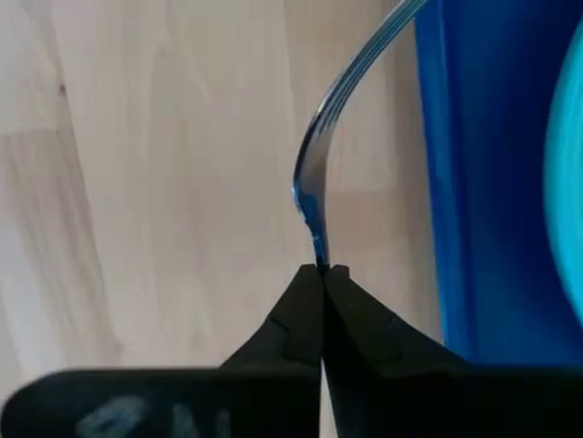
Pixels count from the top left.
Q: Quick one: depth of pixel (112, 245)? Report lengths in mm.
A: 171 millimetres
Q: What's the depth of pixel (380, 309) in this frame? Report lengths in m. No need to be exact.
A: 0.08 metres
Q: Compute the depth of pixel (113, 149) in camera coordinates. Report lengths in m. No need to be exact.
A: 0.16 metres
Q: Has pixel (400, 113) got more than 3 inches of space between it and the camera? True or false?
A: true
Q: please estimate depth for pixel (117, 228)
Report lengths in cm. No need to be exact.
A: 17 centimetres
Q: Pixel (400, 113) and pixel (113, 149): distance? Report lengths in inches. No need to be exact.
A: 5 inches
